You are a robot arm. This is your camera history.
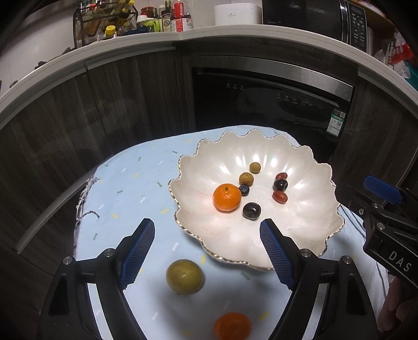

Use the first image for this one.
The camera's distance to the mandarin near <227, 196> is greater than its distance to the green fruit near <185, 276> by 9 centimeters.
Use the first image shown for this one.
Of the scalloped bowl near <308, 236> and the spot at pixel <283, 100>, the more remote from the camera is the spot at pixel <283, 100>.
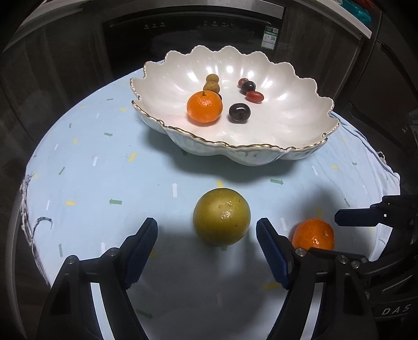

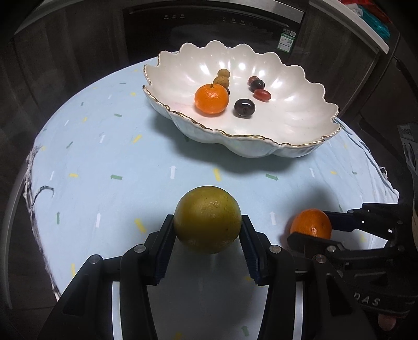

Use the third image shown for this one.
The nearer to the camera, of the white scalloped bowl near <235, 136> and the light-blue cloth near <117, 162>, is the white scalloped bowl.
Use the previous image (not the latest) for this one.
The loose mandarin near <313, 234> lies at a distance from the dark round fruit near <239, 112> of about 17 centimeters.
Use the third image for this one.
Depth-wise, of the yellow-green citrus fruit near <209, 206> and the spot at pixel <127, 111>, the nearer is the yellow-green citrus fruit near <209, 206>.
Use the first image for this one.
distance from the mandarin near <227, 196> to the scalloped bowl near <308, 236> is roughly 15 centimeters
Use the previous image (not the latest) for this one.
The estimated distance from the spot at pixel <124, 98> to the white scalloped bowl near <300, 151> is 30 centimeters.
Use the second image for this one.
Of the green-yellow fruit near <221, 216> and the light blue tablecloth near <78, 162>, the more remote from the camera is the light blue tablecloth.
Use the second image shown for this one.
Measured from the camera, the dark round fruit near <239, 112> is 19 centimeters away.
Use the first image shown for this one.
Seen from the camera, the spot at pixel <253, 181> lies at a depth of 30 centimeters.
